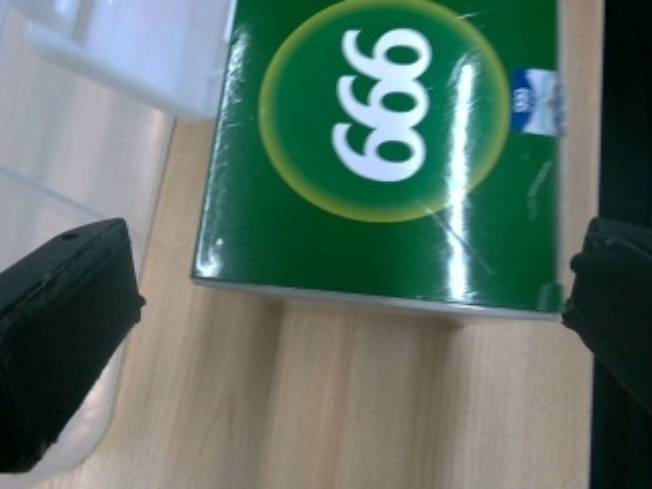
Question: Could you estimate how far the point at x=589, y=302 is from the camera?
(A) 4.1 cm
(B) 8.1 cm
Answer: (B) 8.1 cm

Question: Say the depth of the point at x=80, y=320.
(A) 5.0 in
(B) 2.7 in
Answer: (B) 2.7 in

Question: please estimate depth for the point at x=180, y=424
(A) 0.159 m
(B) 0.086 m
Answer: (A) 0.159 m

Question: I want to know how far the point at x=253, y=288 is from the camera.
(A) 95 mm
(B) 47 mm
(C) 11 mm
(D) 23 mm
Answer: (A) 95 mm

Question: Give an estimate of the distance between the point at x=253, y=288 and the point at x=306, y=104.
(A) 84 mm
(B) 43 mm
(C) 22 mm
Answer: (B) 43 mm

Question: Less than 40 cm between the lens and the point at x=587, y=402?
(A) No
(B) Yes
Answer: (B) Yes

